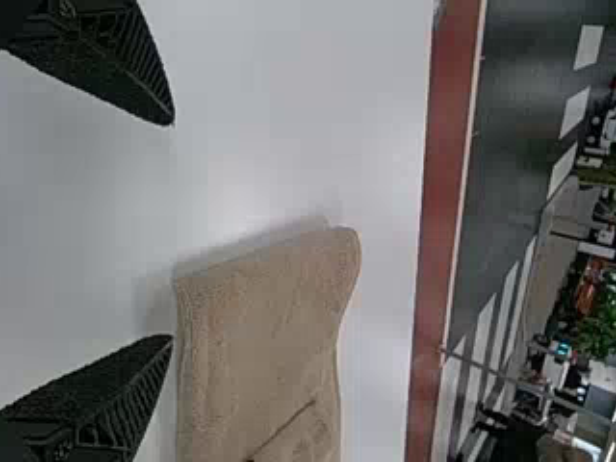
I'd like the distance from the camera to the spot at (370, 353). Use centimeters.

Approximately 55.9 centimeters.

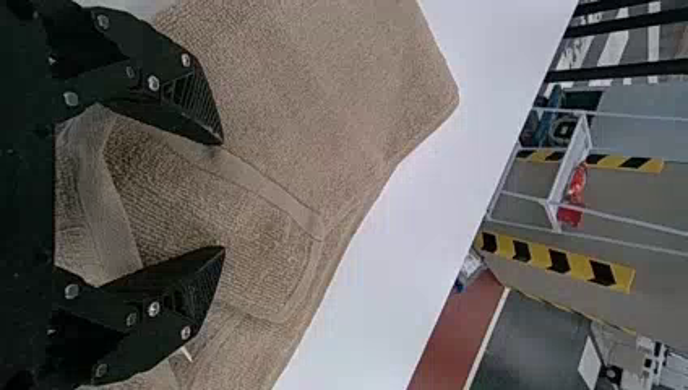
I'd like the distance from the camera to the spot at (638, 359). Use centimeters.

Approximately 610.0 centimeters.

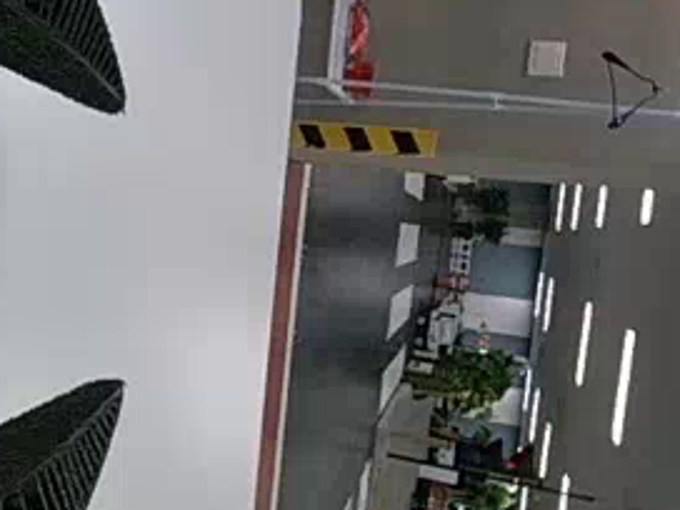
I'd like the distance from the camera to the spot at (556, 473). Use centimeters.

Approximately 942.1 centimeters.

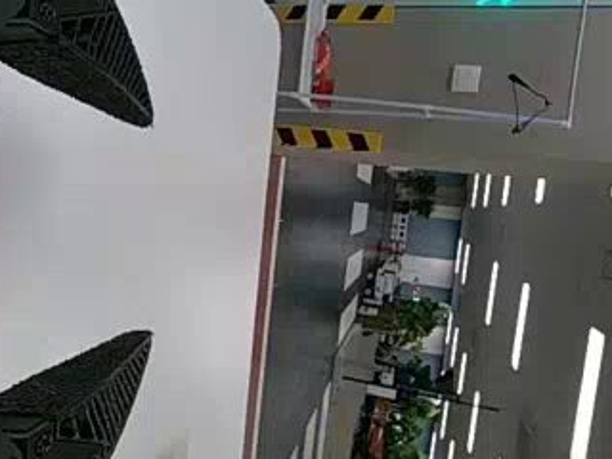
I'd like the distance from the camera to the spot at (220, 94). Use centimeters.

Approximately 45.7 centimeters.

